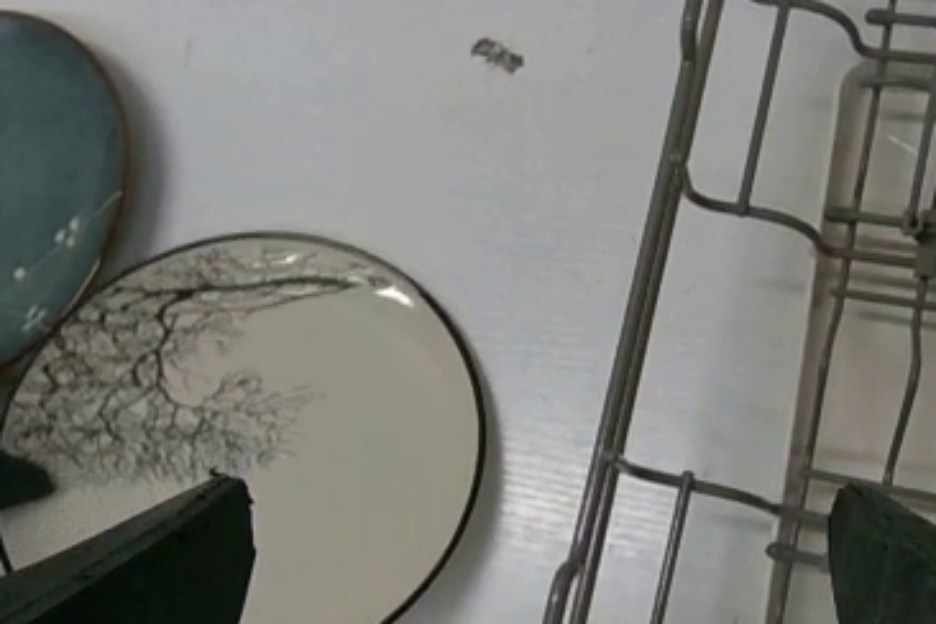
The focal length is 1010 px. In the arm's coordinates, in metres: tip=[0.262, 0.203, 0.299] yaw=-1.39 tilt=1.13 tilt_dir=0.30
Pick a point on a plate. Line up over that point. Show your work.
Plate: pixel (282, 361)
Where the gripper would land: (735, 588)
Gap right in the image ~ -0.211 m
Gap up in the image ~ 0.108 m
Image right, in the arm's axes = (cos(yaw), sin(yaw)) = (cos(-1.39), sin(-1.39)) = (0.180, -0.984)
Image up, in the arm's axes = (-sin(yaw), cos(yaw)) = (0.984, 0.180)
Move = gap right * image right + gap up * image up = -0.211 * (0.180, -0.984) + 0.108 * (0.984, 0.180) = (0.068, 0.227) m
Goal = tip + move = (0.262, 0.203) + (0.068, 0.227) = (0.330, 0.430) m
Distance to move = sqrt(0.068**2 + 0.227**2) = 0.237 m
Lined up to begin with (within 0.02 m)? 0.237 >= 0.02, so no
